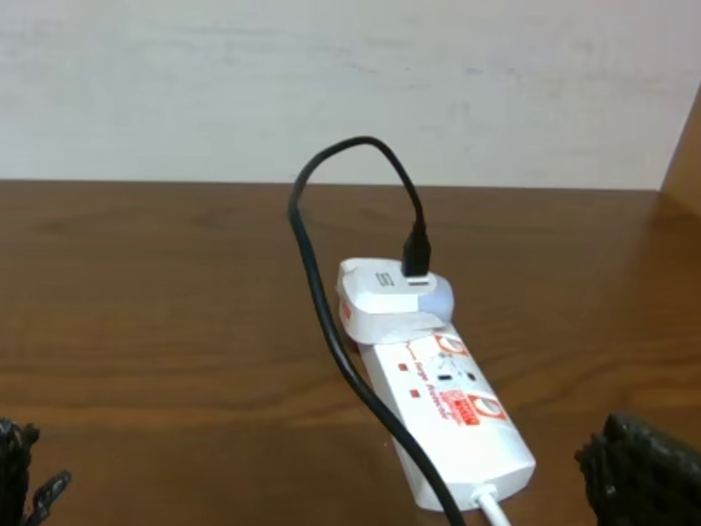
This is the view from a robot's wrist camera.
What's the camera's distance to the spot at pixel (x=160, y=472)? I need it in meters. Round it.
0.28 meters
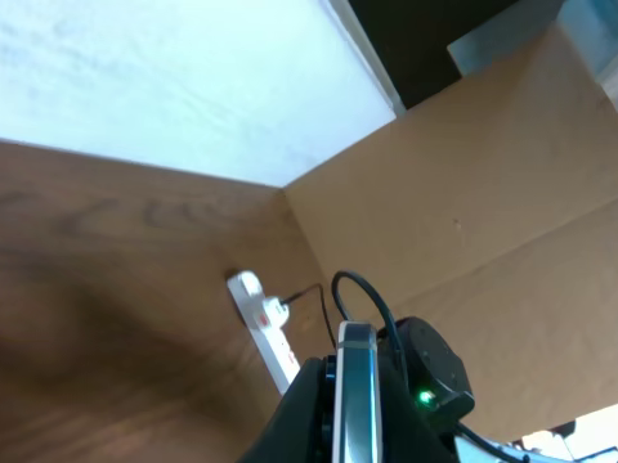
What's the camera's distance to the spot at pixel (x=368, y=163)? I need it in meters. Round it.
1.04 meters
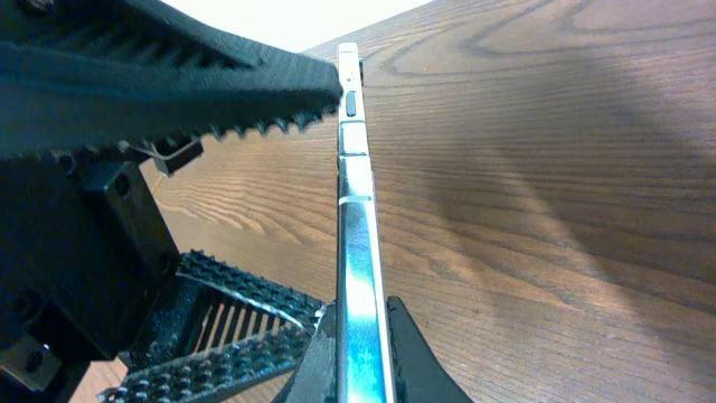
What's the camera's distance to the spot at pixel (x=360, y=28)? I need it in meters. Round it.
0.57 meters
